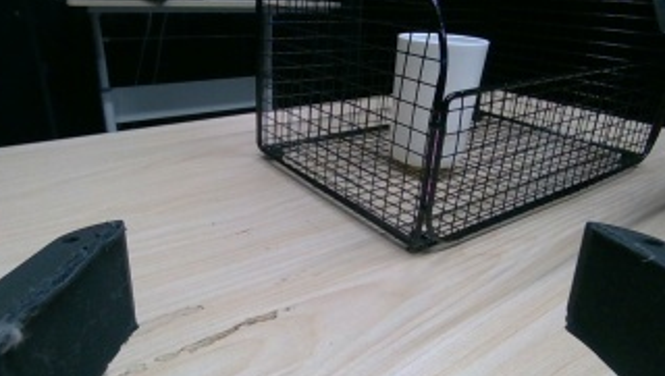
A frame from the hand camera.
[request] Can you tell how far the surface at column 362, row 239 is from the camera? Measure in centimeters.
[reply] 29.6
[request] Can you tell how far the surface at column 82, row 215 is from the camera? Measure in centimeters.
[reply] 30.1
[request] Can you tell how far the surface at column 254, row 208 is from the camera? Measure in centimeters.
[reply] 32.8
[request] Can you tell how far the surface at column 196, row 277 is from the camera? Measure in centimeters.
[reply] 24.6
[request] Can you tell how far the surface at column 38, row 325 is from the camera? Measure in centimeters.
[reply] 6.1
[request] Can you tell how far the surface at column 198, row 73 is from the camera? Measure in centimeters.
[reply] 216.2
